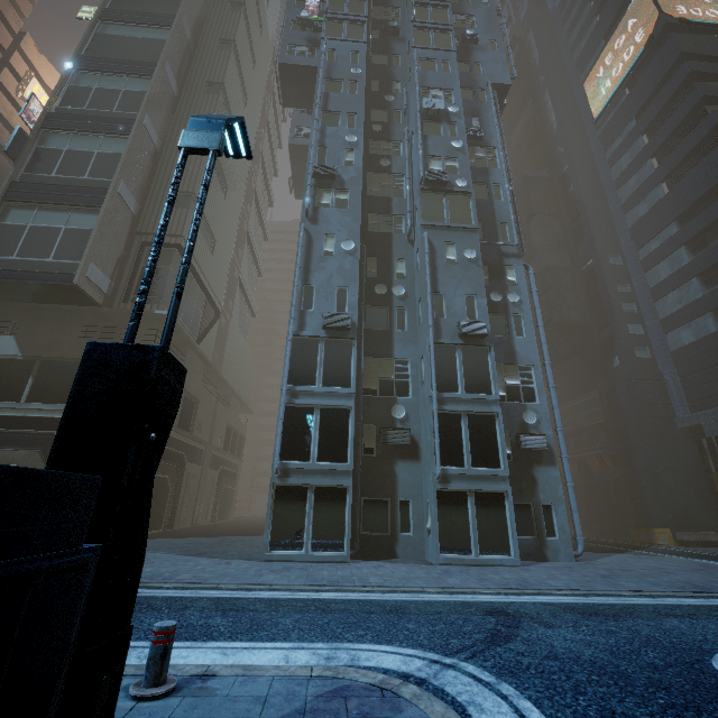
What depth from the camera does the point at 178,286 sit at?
3396 millimetres

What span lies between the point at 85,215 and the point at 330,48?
1842cm

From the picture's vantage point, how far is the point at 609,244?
32094 millimetres

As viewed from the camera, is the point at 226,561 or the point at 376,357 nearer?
the point at 226,561

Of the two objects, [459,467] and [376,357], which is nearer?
[459,467]

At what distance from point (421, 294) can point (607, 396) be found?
21.8m

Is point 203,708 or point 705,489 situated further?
point 705,489

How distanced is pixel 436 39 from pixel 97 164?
936 inches

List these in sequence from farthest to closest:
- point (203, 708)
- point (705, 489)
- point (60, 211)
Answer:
1. point (705, 489)
2. point (60, 211)
3. point (203, 708)

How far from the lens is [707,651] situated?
5422mm

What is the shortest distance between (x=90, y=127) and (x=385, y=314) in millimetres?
22773

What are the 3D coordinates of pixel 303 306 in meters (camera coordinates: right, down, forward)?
(-2.50, -2.35, 16.16)

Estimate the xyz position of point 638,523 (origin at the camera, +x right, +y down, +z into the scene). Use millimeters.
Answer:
(19882, 11674, 25500)

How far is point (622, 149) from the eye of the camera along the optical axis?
1313 inches

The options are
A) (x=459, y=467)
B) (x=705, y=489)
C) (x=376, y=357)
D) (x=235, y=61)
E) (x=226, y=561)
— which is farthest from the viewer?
(x=235, y=61)

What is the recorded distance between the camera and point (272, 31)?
45.6 m

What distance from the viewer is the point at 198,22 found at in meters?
31.0

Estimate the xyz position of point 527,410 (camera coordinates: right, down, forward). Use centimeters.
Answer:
(769, 233, 1636)

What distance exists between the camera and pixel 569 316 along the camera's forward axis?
3162 cm

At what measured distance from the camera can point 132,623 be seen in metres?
5.91

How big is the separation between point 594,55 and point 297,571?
5429 centimetres

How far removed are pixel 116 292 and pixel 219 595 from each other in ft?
66.7

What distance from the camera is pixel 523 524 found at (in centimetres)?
1474
